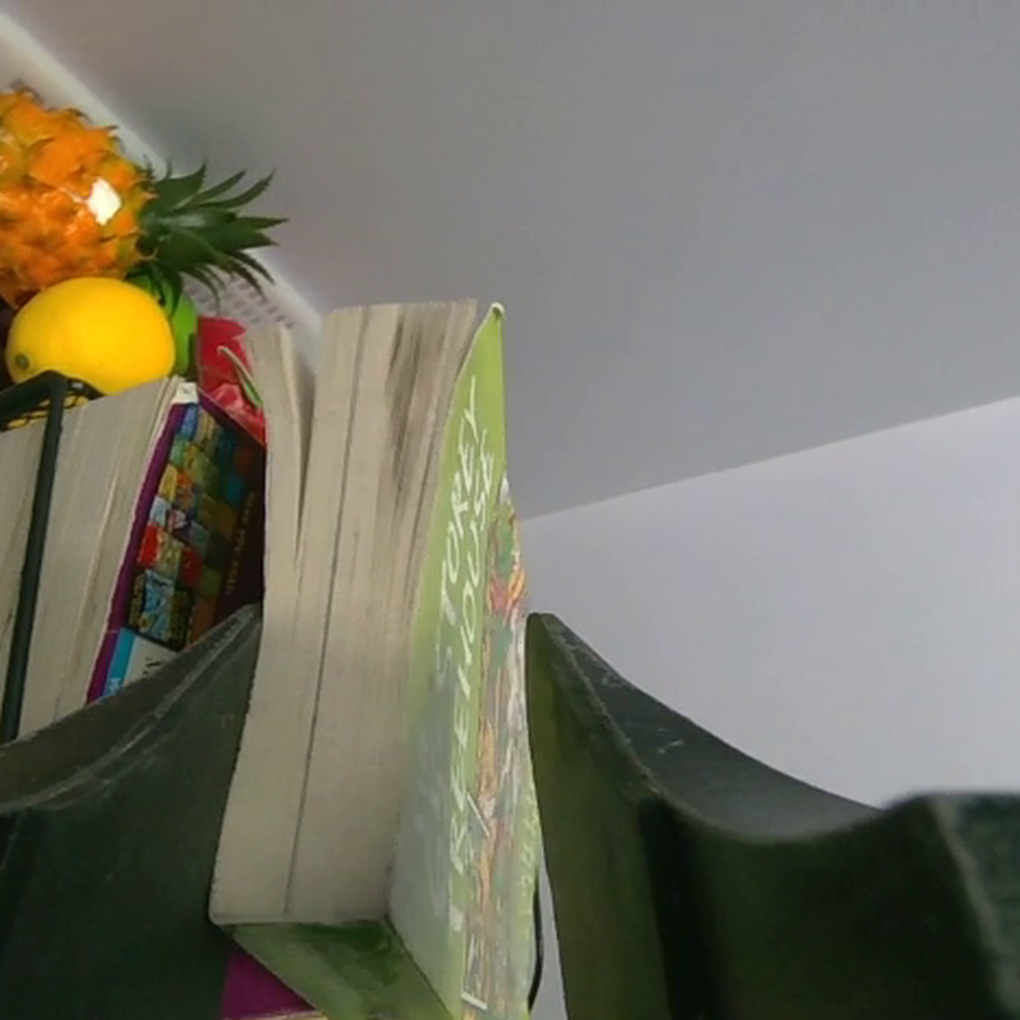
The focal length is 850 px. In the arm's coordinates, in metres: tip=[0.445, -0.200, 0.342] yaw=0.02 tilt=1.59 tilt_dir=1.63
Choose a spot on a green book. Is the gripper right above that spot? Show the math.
Green book: at (377, 868)
Where the gripper would land: (400, 628)
Offset right in the image ≈ -0.006 m
Offset up in the image ≈ -0.045 m
Image right, in the arm's axes = (cos(yaw), sin(yaw)) = (cos(0.02), sin(0.02)) = (1.000, 0.020)
Image up, in the arm's axes = (-sin(yaw), cos(yaw)) = (-0.020, 1.000)
Move = offset right × image right + offset up × image up = -0.006 × (1.000, 0.020) + (-0.045) × (-0.020, 1.000) = (-0.005, -0.045) m
New position = tip + move = (0.445, -0.200) + (-0.005, -0.045) = (0.440, -0.245) m
Length of the move = √((-0.005)² + (-0.045)²) = 0.045 m
Lined up (within 0.02 m)? 0.045 ≥ 0.02, so no
